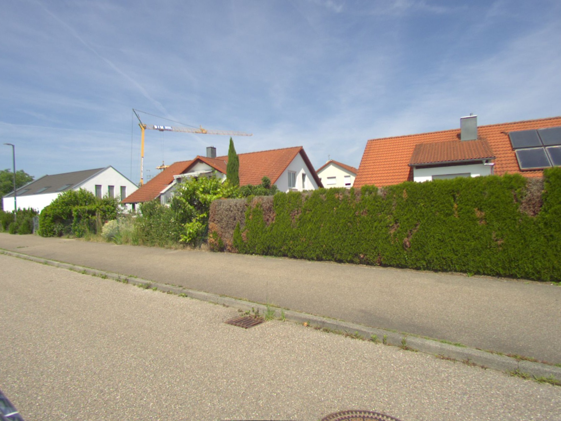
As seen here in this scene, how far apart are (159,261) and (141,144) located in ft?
165

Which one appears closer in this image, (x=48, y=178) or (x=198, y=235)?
(x=198, y=235)

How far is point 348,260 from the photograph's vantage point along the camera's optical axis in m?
8.21

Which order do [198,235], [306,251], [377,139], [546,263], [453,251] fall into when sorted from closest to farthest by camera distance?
[546,263] → [453,251] → [306,251] → [198,235] → [377,139]

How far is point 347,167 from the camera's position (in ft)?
163

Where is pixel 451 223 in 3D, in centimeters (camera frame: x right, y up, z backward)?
(327, -24, -693)

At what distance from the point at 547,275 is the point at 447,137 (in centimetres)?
1787

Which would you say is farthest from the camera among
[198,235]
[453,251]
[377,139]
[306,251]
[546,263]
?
[377,139]

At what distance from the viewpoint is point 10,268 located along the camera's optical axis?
32.1 feet

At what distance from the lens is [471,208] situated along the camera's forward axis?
6707 mm

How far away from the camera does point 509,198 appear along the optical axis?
20.9ft

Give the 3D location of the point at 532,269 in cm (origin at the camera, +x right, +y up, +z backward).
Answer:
(422, -96, -613)

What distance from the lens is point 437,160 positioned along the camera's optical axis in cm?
1720

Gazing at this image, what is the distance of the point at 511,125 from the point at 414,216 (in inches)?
705

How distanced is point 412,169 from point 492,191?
46.6 ft

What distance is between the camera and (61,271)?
932cm

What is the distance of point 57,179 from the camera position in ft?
132

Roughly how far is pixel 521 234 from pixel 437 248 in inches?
53.7

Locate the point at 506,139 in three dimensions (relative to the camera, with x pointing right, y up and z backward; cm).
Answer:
(1232, 376, -1985)

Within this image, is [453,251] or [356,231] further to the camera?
[356,231]

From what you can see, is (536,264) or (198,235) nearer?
(536,264)

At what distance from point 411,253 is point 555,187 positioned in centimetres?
256

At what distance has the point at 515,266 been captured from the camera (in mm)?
6307
